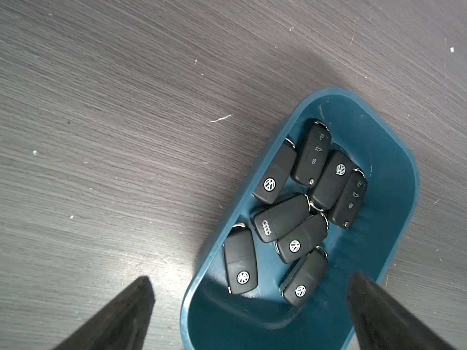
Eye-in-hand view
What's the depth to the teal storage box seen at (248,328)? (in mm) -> 227 millimeters
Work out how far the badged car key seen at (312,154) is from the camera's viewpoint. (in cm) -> 23 centimeters
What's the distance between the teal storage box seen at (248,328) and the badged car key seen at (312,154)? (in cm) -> 19 centimeters
